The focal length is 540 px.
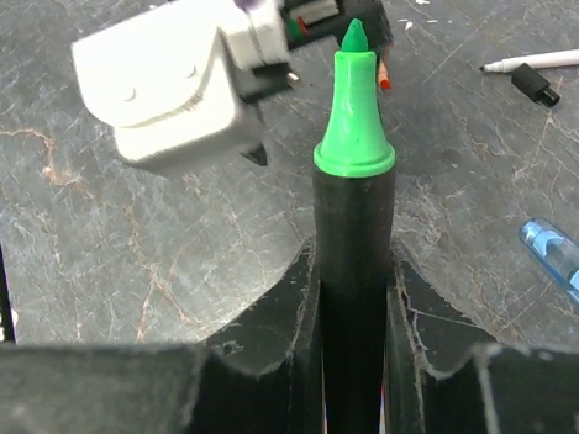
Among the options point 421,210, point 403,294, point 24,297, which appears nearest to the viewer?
point 403,294

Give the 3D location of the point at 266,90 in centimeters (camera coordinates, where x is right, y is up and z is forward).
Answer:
(-0.6, 3.7, 15.8)

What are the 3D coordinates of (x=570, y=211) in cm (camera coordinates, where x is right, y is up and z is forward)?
(16.6, 0.3, 29.6)

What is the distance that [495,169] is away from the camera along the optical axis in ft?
1.045

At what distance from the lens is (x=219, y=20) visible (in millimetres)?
152

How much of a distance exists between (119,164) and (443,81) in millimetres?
239

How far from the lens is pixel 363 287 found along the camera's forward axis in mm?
109

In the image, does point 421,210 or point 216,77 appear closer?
point 216,77

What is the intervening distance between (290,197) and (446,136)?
0.110 m

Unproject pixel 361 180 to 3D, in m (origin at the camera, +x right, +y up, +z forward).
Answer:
(0.013, 0.007, 0.097)

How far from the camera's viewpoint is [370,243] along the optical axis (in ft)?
0.341

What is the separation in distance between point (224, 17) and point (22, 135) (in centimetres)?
34.4

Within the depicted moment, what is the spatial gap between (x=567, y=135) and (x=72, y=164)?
34.8 cm

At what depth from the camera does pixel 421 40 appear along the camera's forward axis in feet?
1.221

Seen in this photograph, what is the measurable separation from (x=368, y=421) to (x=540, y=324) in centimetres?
19.3

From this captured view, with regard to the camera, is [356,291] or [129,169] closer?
[356,291]

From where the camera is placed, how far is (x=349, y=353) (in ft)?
0.382

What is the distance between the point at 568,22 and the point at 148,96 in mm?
318

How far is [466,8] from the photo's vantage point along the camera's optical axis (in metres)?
0.372

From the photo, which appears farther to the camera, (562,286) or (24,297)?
(24,297)

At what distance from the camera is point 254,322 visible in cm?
9.0

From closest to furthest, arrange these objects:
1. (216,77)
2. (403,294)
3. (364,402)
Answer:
(403,294) → (364,402) → (216,77)

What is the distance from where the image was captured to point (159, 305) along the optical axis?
34.9cm
